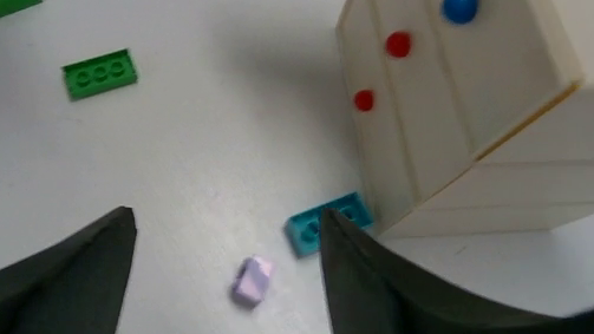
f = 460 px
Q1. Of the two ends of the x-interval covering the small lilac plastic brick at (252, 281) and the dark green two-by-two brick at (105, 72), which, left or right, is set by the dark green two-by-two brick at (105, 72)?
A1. Left.

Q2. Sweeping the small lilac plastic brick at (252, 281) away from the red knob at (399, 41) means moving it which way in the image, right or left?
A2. Left.

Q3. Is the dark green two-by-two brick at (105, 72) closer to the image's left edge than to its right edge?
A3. Yes.

